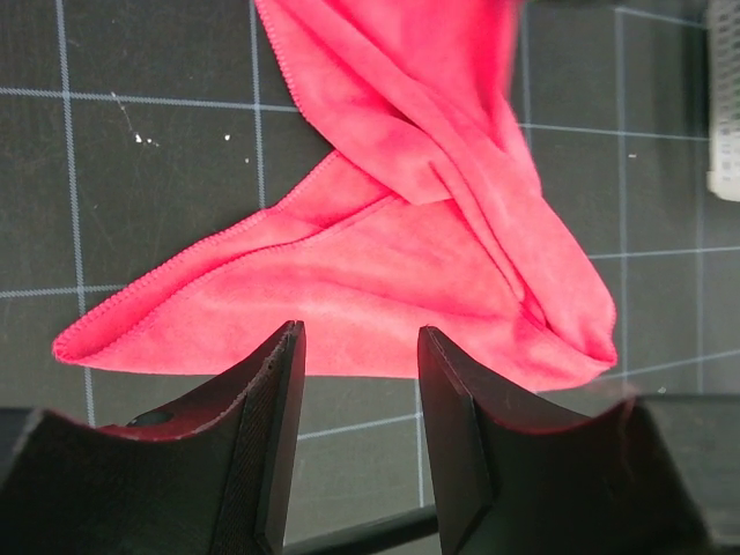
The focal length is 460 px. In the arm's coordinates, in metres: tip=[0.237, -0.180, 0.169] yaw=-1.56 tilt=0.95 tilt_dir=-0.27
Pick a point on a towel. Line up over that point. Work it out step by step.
Towel: pixel (422, 224)
Going straight down, the gripper lands at: (278, 313)
Gap right in the image ~ 0.102 m
Gap up in the image ~ 0.061 m
Image right, in the arm's axes = (cos(yaw), sin(yaw)) = (cos(-1.56), sin(-1.56)) = (0.011, -1.000)
Image up, in the arm's axes = (-sin(yaw), cos(yaw)) = (1.000, 0.011)
Move = gap right * image right + gap up * image up = 0.102 * (0.011, -1.000) + 0.061 * (1.000, 0.011) = (0.062, -0.101) m
Goal = tip + move = (0.237, -0.180) + (0.062, -0.101) = (0.299, -0.281) m
Length of the move = sqrt(0.062**2 + (-0.101)**2) = 0.119 m
Lined up before the move (within 0.02 m)? 0.119 >= 0.02, so no
